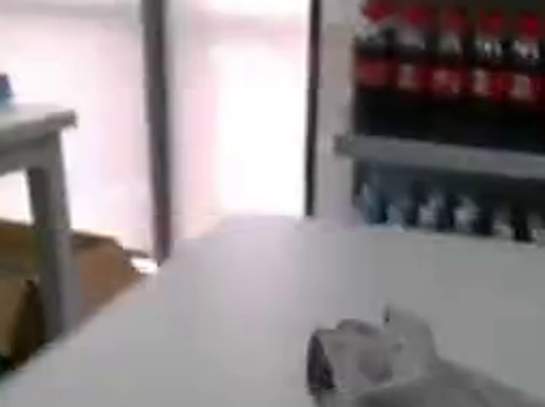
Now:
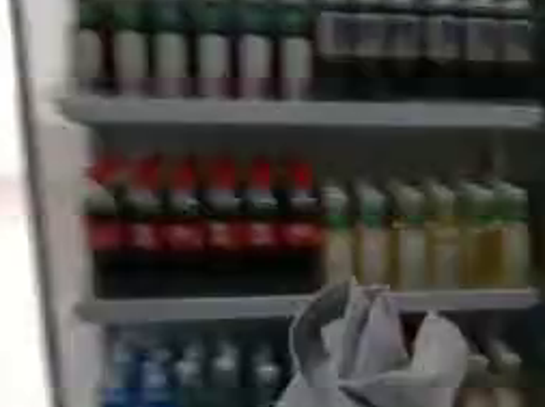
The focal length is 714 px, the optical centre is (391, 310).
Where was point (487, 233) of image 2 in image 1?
out of view
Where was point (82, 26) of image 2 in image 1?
out of view
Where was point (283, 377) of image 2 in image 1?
[518, 241]
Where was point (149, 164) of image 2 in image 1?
[423, 9]
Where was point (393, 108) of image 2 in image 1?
out of view
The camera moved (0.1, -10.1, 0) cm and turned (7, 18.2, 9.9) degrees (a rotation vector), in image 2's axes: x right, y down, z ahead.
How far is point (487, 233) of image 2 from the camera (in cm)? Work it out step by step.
Match in image 1: out of view, so can't triangulate
Depth ~ 144.2 cm
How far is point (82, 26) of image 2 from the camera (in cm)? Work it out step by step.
Match in image 1: out of view, so can't triangulate
Depth ~ 123.4 cm
